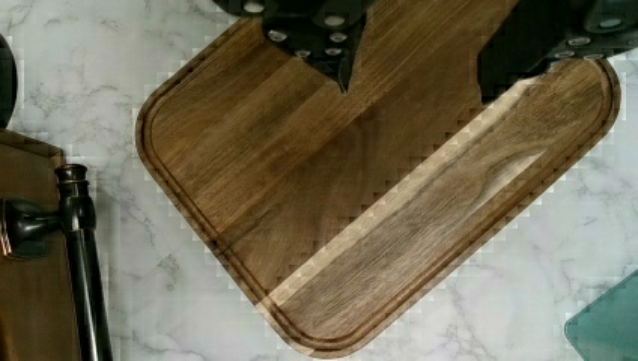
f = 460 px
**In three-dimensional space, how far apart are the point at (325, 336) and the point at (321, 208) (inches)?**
roughly 4 in

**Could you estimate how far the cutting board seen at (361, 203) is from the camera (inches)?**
roughly 17 in

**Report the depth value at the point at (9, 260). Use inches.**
roughly 14 in

